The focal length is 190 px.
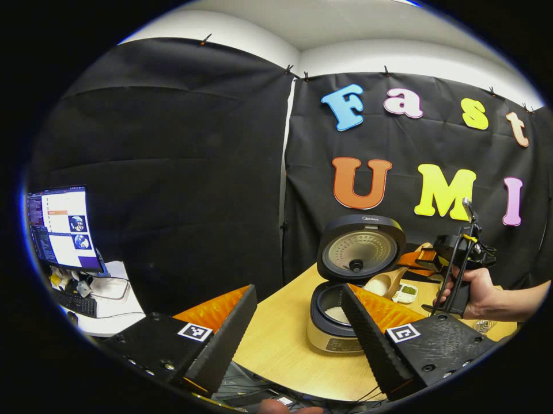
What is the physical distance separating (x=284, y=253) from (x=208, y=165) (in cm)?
74.3

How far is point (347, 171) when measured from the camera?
35.22 inches

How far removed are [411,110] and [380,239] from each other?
843mm

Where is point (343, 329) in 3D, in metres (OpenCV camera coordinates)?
(0.119, 0.278, 0.271)

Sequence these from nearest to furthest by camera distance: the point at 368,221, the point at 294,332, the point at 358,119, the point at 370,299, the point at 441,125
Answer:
1. the point at 370,299
2. the point at 368,221
3. the point at 294,332
4. the point at 441,125
5. the point at 358,119

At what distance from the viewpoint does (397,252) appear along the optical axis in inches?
14.28

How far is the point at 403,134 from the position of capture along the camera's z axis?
693 mm

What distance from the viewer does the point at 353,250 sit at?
411 mm

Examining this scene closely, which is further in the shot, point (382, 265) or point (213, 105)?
point (213, 105)

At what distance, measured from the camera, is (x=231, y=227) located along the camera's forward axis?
86.9 cm

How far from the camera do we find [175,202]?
2.191 feet

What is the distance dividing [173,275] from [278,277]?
27.25 inches

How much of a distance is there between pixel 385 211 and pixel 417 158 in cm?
35.0

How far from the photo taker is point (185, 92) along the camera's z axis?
56.5cm

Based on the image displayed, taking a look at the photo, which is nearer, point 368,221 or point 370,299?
point 370,299

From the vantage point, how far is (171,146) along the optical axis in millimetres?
608

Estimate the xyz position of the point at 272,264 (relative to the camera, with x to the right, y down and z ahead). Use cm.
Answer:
(-3.6, 40.5, 109.0)
